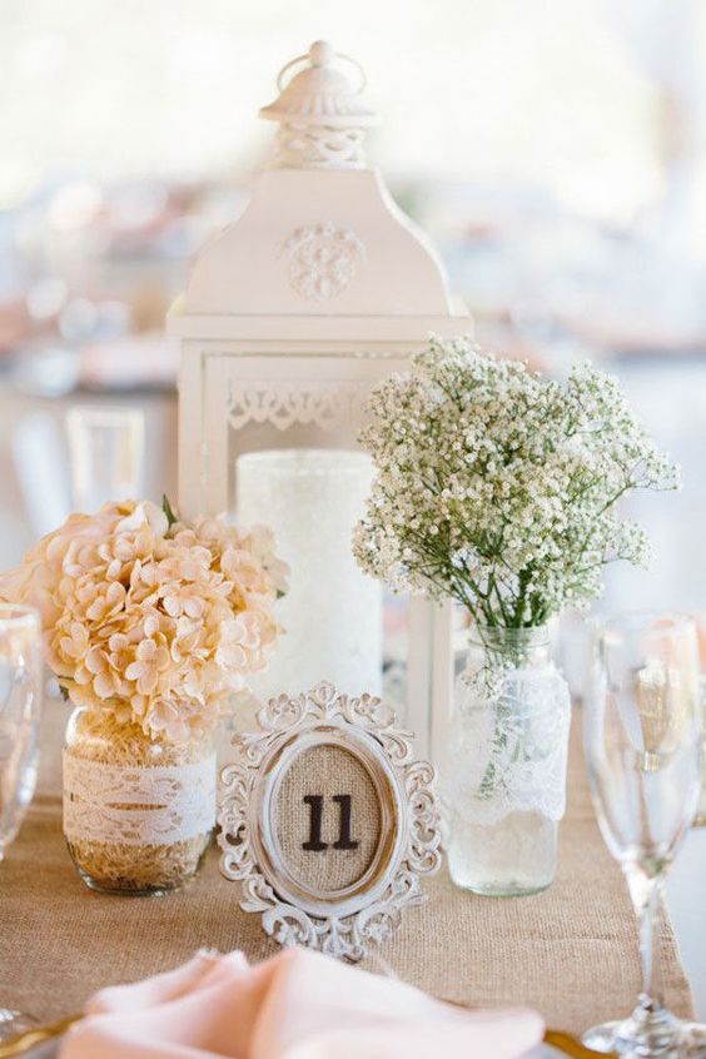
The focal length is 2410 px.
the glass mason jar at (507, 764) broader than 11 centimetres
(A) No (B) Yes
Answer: (A) No
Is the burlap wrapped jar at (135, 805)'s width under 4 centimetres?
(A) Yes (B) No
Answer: (B) No
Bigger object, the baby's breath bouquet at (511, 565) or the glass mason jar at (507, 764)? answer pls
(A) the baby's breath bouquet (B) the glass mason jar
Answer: (A) the baby's breath bouquet
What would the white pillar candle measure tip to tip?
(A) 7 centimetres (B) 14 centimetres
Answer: (B) 14 centimetres
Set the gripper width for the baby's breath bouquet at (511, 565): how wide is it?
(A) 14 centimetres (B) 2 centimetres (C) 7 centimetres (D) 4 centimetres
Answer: (A) 14 centimetres
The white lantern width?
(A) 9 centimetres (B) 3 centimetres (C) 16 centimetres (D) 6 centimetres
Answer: (C) 16 centimetres
